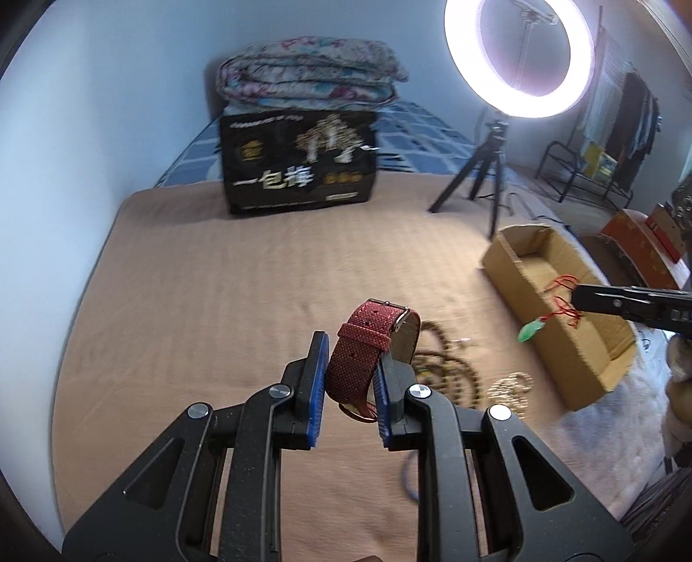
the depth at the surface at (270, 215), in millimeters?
About 388 mm.
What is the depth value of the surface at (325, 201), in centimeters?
Approximately 40.5 cm.
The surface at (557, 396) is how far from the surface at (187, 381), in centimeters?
Just about 40.9 cm.
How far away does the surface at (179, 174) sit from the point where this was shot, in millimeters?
Depth: 512 mm.
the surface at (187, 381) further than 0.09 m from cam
Yes
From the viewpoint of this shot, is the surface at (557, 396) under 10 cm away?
No
